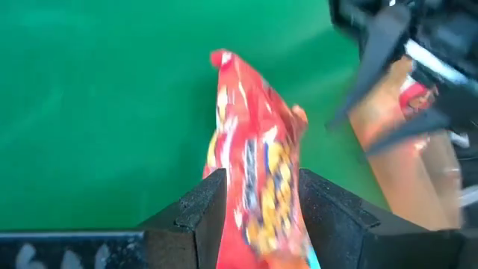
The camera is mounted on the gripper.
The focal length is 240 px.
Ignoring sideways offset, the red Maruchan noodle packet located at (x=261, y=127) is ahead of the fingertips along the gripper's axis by 52 mm.
